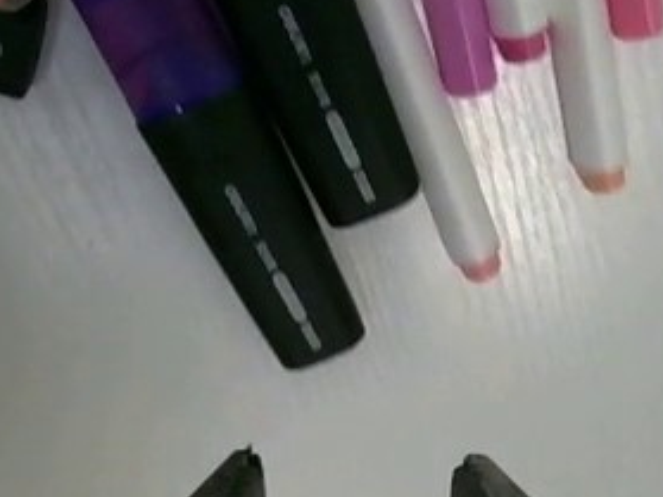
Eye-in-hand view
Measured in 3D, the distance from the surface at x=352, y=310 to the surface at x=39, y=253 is 7.9 centimeters.
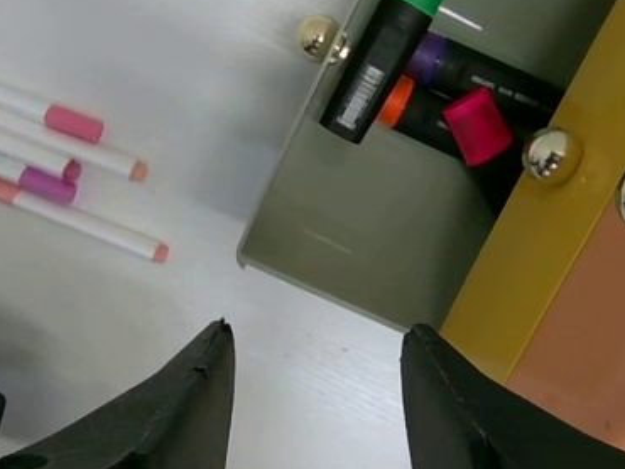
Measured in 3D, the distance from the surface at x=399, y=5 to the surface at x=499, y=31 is 6.2 centimeters.
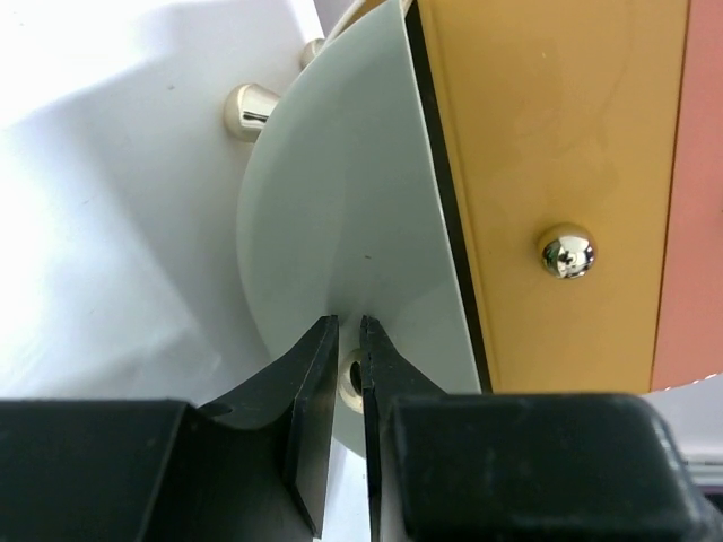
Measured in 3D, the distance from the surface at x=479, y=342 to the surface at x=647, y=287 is 8.0 centimeters.
